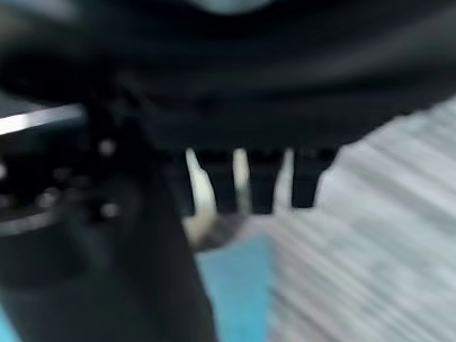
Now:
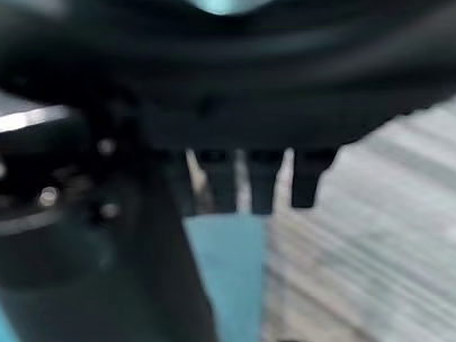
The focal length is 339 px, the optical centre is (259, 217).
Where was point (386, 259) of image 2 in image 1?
[378, 289]
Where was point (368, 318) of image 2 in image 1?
[357, 341]
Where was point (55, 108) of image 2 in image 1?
on the gripper
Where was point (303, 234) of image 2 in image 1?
[305, 260]
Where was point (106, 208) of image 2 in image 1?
on the gripper
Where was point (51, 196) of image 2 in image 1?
on the gripper
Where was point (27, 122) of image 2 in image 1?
on the gripper
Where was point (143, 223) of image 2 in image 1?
on the gripper
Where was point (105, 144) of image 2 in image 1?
on the gripper
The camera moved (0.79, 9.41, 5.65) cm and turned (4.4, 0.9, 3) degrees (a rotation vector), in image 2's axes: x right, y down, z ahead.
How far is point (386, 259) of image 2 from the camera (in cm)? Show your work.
Match in image 1: (378, 289)
Lens distortion: small
With the camera's turn undone = (378, 289) rotated by (-4.4, -0.9, -3) degrees = (379, 310)
Parallax in y = 310 − 259 = 51 px
Pixels from centre = 310 − 217 = 93 px
Depth = (focal length × move down − pixels from centre × move ahead) ÷ parallax = (339 × 9.41 − 93 × 5.65) ÷ 51 = (3189.99 − 525.45) ÷ 51 = 2664.54 ÷ 51 = 52.2 cm
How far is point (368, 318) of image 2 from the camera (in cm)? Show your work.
Match in image 1: (357, 341)
Lens distortion: small
With the camera's turn undone = (357, 341) rotated by (-4.4, -0.9, -3) degrees = (361, 365)
Parallax in y = 365 − 318 = 47 px
Pixels from centre = 365 − 217 = 148 px
Depth = (focal length × move down − pixels from centre × move ahead) ÷ parallax = (339 × 9.41 − 148 × 5.65) ÷ 47 = (3189.99 − 836.2) ÷ 47 = 2353.79 ÷ 47 = 50.1 cm
